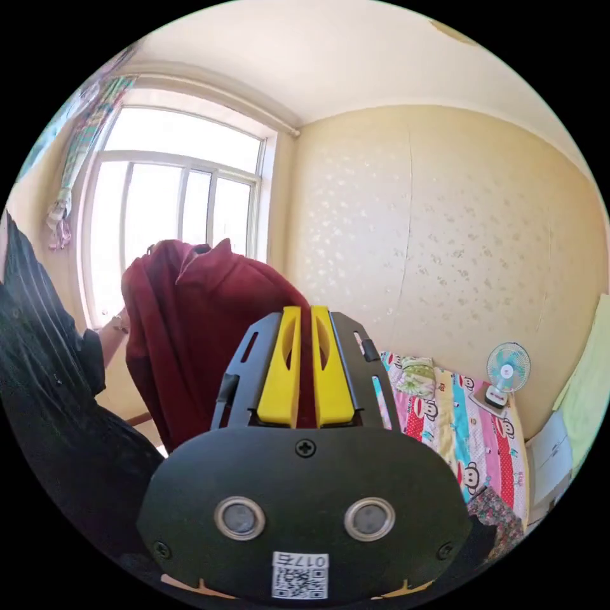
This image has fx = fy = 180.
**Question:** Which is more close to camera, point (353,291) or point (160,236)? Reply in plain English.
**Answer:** Point (160,236) sits closer.

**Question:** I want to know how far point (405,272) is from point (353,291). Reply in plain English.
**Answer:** Straight line: 0.5 m.

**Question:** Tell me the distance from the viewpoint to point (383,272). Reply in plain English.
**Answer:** 1.4 m.

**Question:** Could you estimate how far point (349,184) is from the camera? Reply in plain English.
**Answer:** That's 1.4 m.

